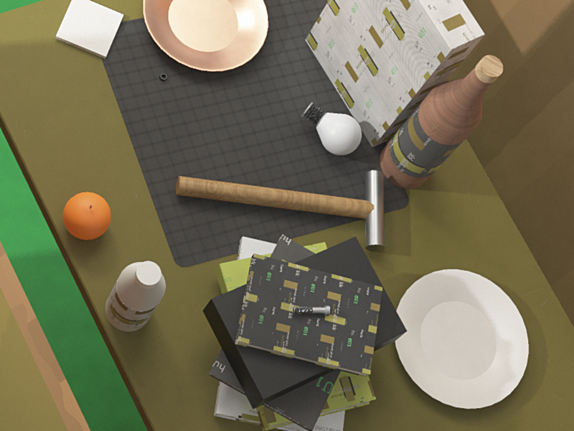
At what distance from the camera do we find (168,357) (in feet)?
5.76

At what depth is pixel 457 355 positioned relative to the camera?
6.120 feet

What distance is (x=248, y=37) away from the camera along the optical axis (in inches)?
76.72

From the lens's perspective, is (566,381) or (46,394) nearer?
(46,394)

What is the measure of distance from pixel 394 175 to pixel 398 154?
46 mm

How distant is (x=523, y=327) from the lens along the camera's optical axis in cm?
189.6

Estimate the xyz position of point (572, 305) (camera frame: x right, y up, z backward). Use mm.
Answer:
(495, -156, -2388)

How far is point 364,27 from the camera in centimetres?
183.9

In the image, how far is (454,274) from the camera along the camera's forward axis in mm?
1898

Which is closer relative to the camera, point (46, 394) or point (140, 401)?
point (46, 394)

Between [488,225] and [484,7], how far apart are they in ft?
1.63

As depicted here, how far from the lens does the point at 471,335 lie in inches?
74.14

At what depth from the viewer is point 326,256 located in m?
1.76

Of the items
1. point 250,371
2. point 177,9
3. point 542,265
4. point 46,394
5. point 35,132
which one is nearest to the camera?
point 46,394

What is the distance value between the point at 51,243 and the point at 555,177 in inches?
39.24

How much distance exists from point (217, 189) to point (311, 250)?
0.485ft

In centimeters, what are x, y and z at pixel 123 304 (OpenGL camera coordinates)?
(-20.0, -10.9, -167.7)
